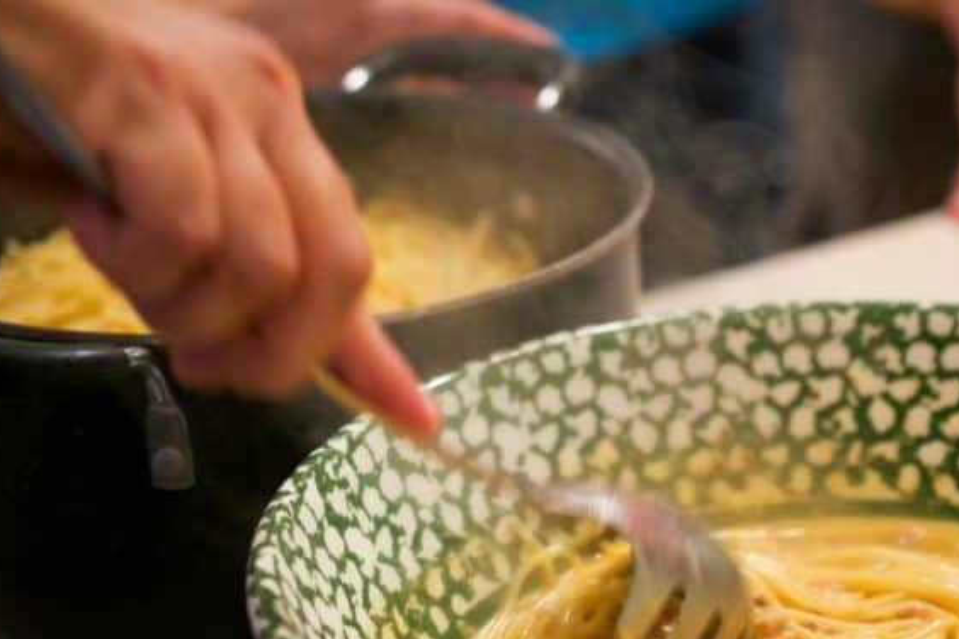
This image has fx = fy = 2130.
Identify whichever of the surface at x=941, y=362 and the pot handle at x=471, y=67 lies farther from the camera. The pot handle at x=471, y=67.
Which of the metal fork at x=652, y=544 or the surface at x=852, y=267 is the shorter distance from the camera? The metal fork at x=652, y=544.
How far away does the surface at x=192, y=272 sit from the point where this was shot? 530 millimetres.
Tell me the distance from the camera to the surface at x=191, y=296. 533 millimetres.
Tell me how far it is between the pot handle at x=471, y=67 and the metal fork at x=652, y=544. 324 millimetres.
